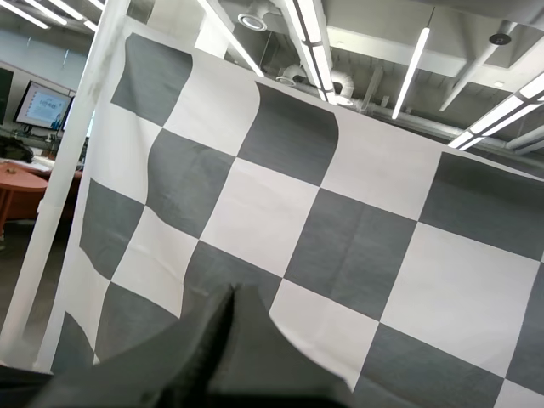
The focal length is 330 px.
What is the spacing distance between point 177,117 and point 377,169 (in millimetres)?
368

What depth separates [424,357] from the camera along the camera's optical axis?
435mm

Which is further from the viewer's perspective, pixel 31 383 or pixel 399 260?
pixel 399 260

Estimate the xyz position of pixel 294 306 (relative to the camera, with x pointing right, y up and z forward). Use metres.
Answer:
(0.031, -0.151, 0.503)

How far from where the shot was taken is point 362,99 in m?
5.604

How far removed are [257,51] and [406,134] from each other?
5.046 metres

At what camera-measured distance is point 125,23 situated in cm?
64.1

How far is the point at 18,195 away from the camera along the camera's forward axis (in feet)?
6.432

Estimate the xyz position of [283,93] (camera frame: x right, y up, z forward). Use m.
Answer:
(0.016, 0.194, 0.561)

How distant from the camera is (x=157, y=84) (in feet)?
2.032

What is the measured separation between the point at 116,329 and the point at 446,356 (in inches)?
21.60

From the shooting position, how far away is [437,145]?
0.483m

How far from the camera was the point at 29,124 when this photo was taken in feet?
7.302

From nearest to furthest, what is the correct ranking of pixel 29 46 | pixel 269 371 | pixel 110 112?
1. pixel 269 371
2. pixel 110 112
3. pixel 29 46

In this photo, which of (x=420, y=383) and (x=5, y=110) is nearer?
(x=420, y=383)

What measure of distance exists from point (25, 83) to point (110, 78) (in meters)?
2.041

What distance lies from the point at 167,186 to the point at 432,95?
5606 mm

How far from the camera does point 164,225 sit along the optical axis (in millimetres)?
588

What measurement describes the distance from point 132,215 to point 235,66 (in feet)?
1.099

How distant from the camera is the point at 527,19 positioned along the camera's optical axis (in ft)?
7.632

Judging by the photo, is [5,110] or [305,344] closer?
[305,344]

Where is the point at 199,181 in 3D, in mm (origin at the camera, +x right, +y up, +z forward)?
(-131, 45, 577)

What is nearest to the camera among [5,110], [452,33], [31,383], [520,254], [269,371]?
[269,371]
